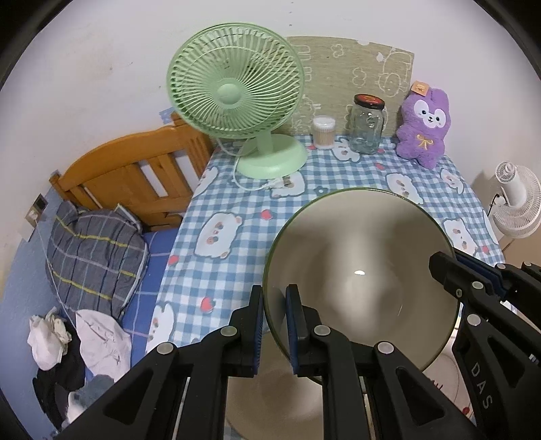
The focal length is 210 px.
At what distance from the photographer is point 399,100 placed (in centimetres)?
38.2

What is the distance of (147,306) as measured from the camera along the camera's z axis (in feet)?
2.01

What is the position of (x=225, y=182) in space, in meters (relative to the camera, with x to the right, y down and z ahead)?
(-0.105, -0.119, 0.437)

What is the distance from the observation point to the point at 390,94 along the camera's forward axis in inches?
14.83

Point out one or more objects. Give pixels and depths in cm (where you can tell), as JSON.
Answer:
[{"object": "glass jar", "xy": [368, 124]}, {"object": "green desk fan", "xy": [237, 102], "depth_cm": 25.2}, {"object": "purple plush", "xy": [424, 129], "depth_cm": 34.4}, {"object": "cotton-swab tub", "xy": [324, 132], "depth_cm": 43.0}]

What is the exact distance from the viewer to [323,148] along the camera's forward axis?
471 mm

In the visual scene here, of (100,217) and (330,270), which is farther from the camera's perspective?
(100,217)

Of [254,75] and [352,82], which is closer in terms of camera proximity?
[254,75]

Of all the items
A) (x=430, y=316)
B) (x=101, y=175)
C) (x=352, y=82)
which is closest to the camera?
(x=430, y=316)

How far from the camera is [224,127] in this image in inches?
11.85

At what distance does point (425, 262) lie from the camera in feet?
0.39

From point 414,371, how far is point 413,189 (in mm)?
439

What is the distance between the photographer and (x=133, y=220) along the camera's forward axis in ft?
2.49

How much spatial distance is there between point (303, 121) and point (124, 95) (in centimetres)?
52.6

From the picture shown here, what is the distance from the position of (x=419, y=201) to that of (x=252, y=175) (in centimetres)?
36.6

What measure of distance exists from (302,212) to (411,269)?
0.09 metres

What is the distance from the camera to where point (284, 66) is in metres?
0.22

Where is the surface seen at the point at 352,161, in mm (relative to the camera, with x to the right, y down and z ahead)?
(185, -176, 437)
